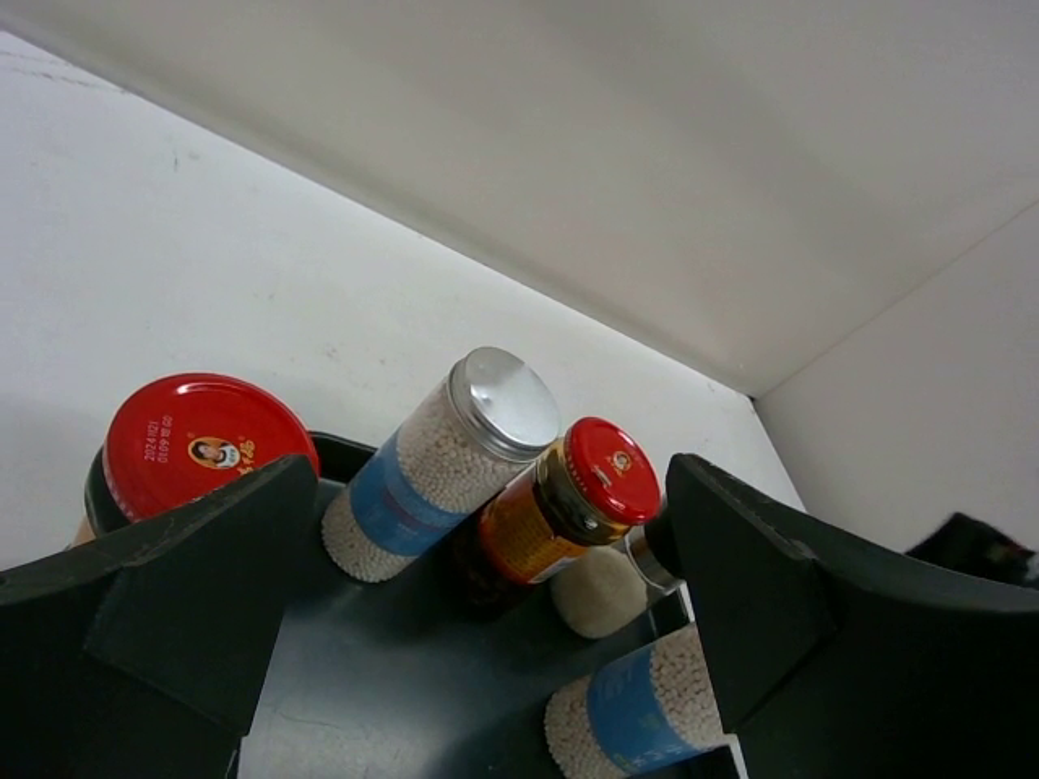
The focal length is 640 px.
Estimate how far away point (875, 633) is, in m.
0.07
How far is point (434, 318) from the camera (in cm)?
56.5
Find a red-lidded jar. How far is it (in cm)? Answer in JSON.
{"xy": [590, 490], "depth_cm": 32.3}
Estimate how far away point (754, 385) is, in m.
0.98
